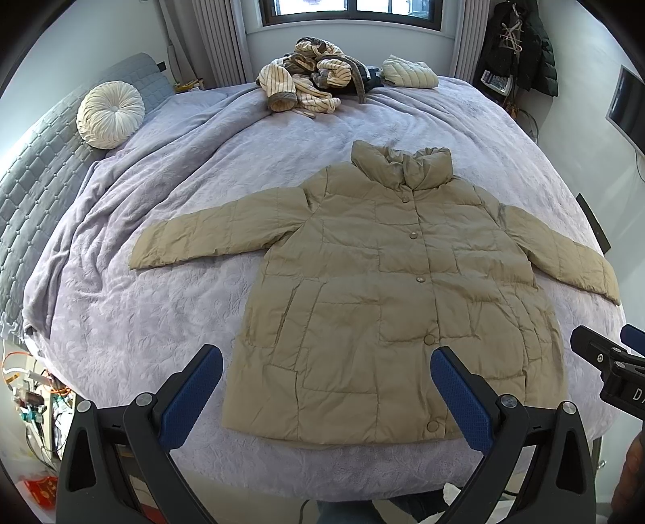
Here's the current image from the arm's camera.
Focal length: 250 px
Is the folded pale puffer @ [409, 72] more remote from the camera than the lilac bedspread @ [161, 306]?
Yes
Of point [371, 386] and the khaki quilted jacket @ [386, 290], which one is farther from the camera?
The khaki quilted jacket @ [386, 290]
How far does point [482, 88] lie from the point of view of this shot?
Roughly 1.132m
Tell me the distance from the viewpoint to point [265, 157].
Roughly 0.617m
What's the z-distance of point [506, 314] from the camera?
Roughly 0.311m
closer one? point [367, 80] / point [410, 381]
Point [410, 381]
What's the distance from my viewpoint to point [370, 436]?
Roughly 0.246m
